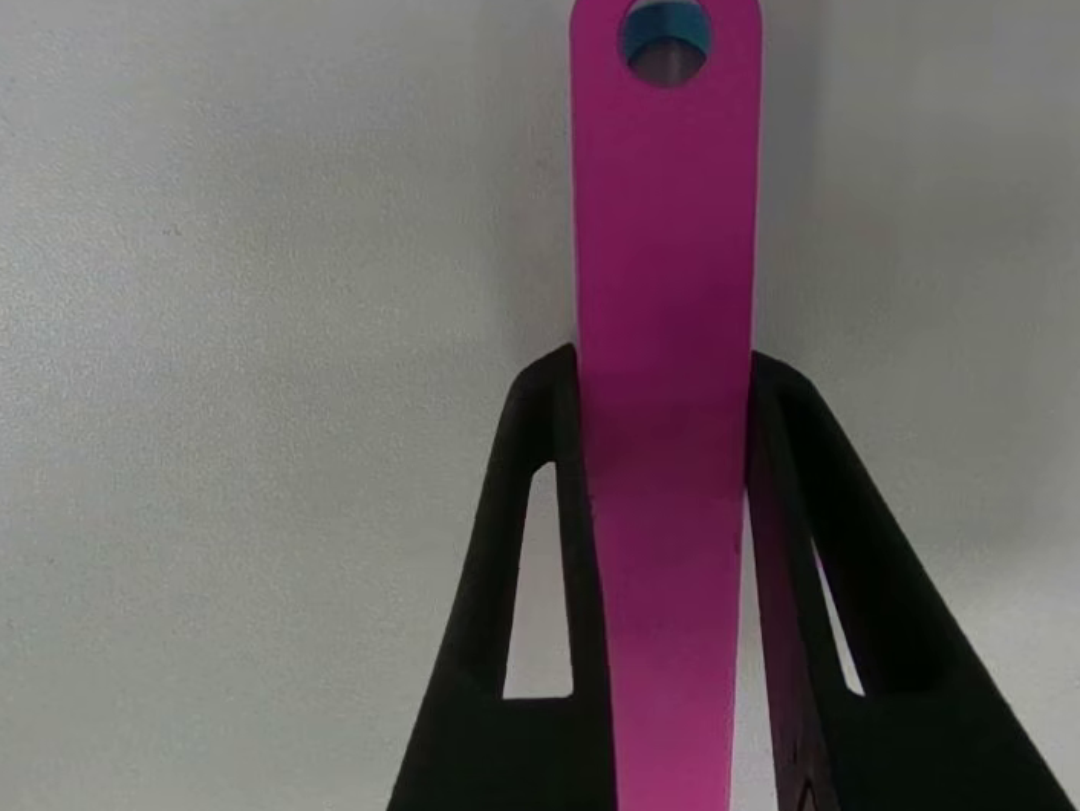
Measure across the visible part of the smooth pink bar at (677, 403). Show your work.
True span ~ 1.8 cm
Edge pixels: (582, 403), (747, 403)
Span in pixels = 747 - 582 = 165 px
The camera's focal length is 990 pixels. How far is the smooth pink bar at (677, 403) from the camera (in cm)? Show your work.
Distance = focal length * true span / span in pixels = 990 * 1.8 / 165 = 10.8 cm
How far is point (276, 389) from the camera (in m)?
0.126
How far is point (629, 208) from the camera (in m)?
0.102
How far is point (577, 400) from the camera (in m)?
0.110
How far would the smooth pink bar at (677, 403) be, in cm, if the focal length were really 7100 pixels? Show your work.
Distance = focal length * true span / span in pixels = 7100 * 1.8 / 165 = 77.5 cm
